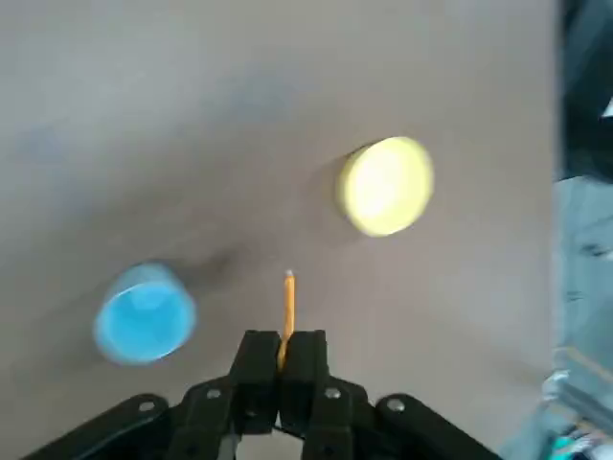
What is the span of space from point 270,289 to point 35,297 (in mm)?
244

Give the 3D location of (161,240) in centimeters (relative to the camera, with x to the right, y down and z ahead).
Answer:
(-15.8, 0.6, 39.4)

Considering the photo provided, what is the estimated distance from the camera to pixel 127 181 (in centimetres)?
36.6

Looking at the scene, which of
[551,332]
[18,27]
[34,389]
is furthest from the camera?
[551,332]

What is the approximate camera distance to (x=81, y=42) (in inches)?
12.65

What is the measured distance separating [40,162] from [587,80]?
126.5cm

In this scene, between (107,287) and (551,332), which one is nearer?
(107,287)

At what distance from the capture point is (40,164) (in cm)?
33.1

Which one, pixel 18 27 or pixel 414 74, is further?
pixel 414 74

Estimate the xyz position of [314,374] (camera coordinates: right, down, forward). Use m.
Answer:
(0.002, 0.044, 0.115)

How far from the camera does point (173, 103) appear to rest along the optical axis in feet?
1.20

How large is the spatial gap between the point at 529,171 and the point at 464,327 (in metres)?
0.29

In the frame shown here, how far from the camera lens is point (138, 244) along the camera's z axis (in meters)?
0.39

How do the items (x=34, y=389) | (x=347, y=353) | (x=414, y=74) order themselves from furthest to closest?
(x=347, y=353)
(x=414, y=74)
(x=34, y=389)

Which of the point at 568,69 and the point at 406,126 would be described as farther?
the point at 568,69

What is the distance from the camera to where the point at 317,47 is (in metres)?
0.41

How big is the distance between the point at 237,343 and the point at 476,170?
43.3 centimetres

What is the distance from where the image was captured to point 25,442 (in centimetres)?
39.0

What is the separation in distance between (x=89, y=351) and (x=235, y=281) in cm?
16.9

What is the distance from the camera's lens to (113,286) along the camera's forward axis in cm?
37.7

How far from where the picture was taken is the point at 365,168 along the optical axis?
0.47 m

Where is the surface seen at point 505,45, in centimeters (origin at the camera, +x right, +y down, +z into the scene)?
(28.1, -27.1, 52.8)

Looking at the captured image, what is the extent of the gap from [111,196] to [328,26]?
0.969 feet
